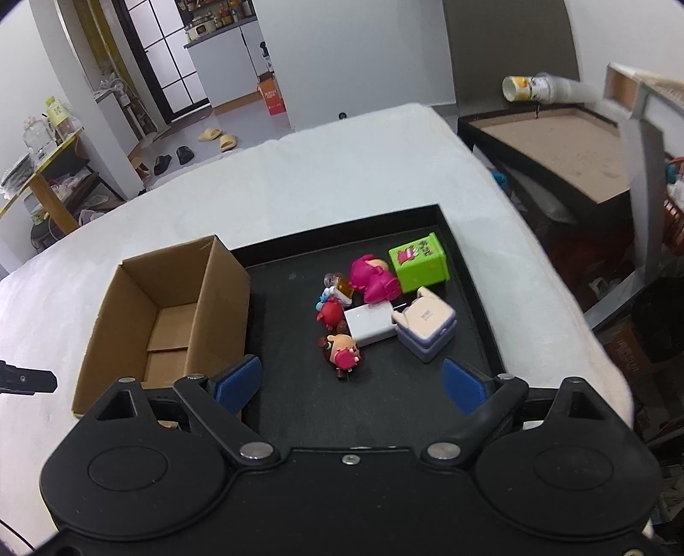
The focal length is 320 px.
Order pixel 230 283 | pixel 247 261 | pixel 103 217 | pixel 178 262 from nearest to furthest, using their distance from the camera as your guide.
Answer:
pixel 230 283, pixel 178 262, pixel 247 261, pixel 103 217

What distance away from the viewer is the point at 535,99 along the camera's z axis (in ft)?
1.809

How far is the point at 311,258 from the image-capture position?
379 millimetres

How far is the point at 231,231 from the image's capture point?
468 mm

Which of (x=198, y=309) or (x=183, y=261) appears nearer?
(x=198, y=309)

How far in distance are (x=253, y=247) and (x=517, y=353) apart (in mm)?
313

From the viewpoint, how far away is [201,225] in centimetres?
50.1

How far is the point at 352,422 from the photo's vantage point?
256 mm

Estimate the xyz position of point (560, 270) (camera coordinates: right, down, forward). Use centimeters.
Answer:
(40.9, -2.9, 52.7)

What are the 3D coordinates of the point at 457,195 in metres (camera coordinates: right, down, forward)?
(0.141, -0.121, 0.398)

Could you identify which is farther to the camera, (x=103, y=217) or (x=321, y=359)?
(x=103, y=217)

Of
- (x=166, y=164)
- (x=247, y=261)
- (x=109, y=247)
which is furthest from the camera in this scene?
(x=166, y=164)

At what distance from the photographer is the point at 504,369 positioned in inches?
9.03

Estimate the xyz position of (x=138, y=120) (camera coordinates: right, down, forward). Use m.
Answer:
(-2.102, -1.621, 2.293)

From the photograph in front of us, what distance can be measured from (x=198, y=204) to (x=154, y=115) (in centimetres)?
299.5

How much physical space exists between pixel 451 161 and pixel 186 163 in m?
1.911

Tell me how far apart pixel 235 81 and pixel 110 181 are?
1365 millimetres

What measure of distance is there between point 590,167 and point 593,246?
0.152 metres

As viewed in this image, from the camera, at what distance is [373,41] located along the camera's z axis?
1161mm

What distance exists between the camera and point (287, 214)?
459 millimetres

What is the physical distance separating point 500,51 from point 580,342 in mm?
686

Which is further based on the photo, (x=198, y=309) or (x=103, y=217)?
(x=103, y=217)

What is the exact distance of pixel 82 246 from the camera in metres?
0.606
